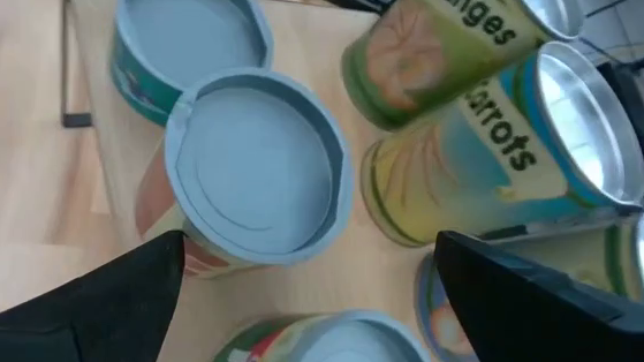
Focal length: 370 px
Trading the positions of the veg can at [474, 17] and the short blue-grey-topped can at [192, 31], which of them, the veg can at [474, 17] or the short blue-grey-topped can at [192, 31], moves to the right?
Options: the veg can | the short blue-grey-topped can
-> the short blue-grey-topped can
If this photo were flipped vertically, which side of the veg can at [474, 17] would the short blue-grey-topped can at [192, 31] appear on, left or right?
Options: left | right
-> left
